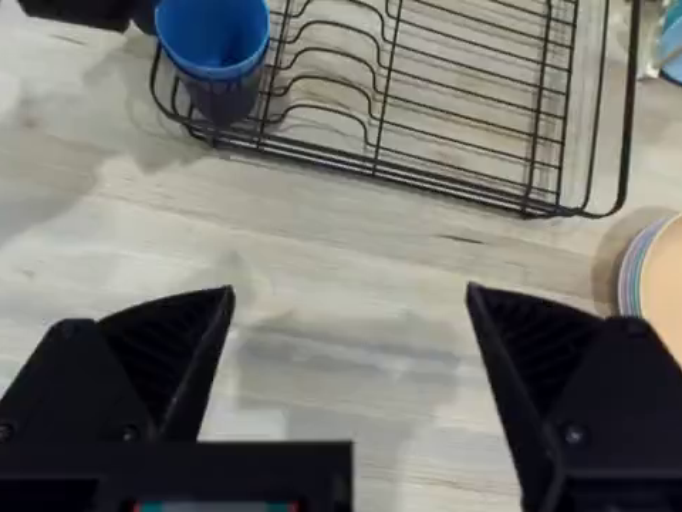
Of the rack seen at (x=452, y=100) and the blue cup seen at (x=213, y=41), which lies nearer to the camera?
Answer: The blue cup
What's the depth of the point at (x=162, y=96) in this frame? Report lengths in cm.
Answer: ~47.7 cm
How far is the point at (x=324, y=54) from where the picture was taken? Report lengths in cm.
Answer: ~51.1 cm
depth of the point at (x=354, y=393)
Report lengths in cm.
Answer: ~47.6 cm
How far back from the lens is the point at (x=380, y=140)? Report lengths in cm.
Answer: ~50.7 cm
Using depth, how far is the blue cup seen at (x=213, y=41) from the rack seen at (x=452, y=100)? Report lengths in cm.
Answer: ~24.4 cm
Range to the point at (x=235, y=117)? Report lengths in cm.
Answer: ~44.4 cm
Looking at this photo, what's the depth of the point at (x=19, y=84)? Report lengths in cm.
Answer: ~45.5 cm
